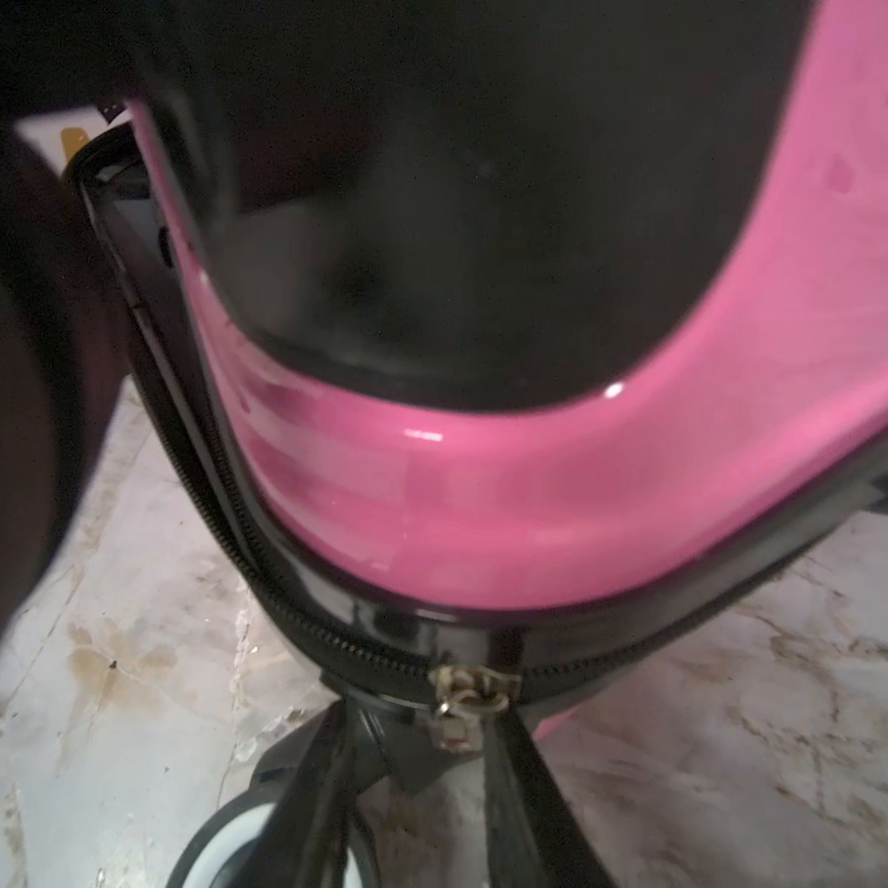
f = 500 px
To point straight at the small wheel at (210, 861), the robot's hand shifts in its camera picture down.
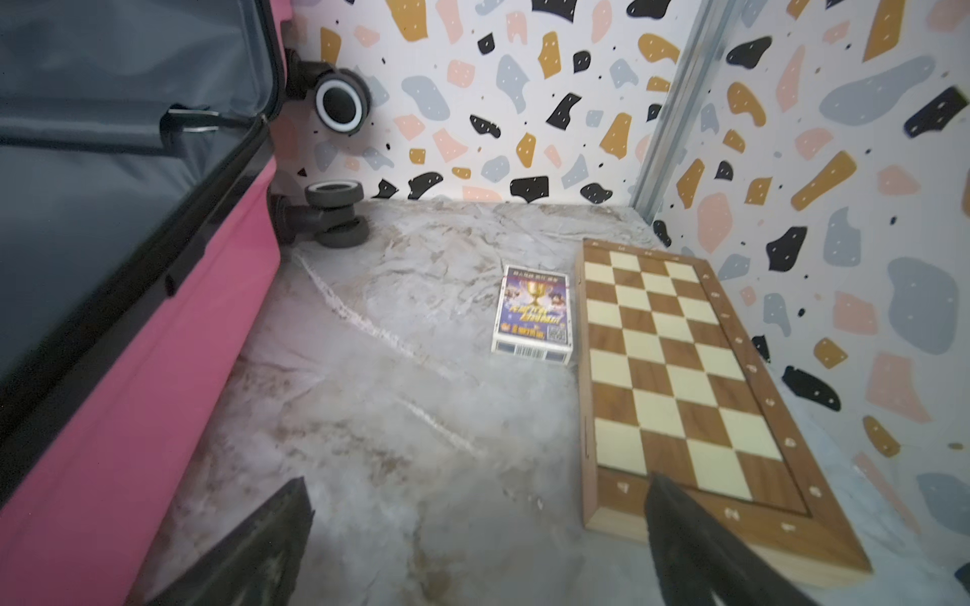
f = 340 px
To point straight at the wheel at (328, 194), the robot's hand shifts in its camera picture up.
